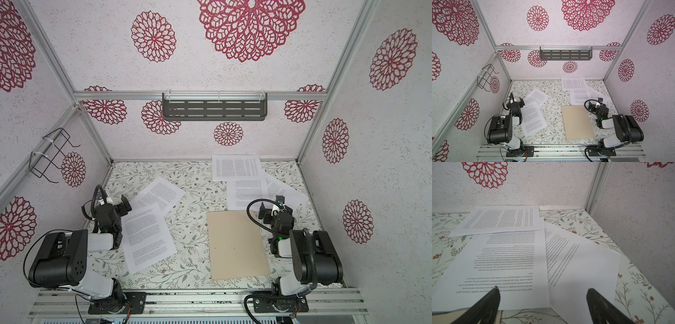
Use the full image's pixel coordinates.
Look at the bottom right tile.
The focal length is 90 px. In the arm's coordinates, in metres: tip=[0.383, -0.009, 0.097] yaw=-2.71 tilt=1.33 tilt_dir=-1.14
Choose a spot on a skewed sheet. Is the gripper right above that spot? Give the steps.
Skewed sheet: at (581, 268)
Going straight down, the gripper lands at: (543, 316)
Error right in the image ≈ 0.090 m
Error up in the image ≈ 0.086 m
Image right, in the arm's axes = (cos(yaw), sin(yaw)) = (cos(-2.71), sin(-2.71)) = (-0.908, -0.418)
Image up, in the arm's axes = (-sin(yaw), cos(yaw)) = (0.418, -0.908)
Move = error right * image right + error up * image up = 0.090 * (-0.908, -0.418) + 0.086 * (0.418, -0.908) = (-0.046, -0.116) m
New position = tip + move = (0.383, -0.009) + (-0.046, -0.116) = (0.337, -0.125) m
Distance to move = sqrt((-0.046)^2 + (-0.116)^2) = 0.125 m
Lined up (within 0.02 m)? 0.125 >= 0.02, so no
